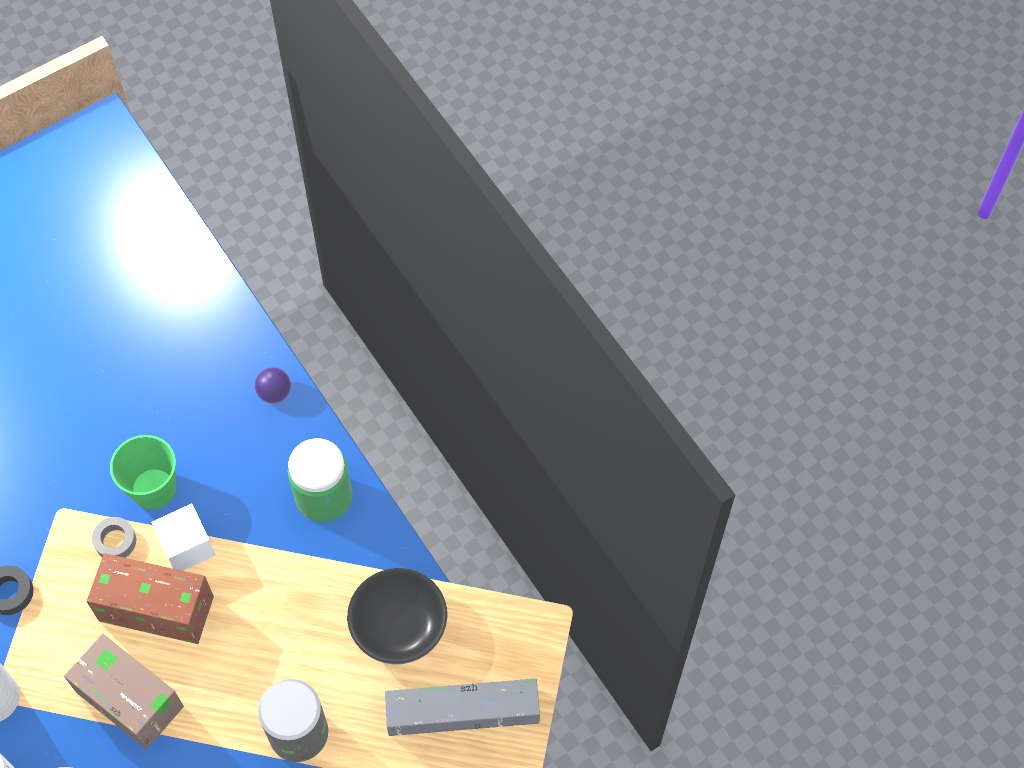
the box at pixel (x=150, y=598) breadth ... 0.3 ft
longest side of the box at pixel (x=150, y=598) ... 0.5 ft
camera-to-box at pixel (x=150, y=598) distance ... 7.1 ft
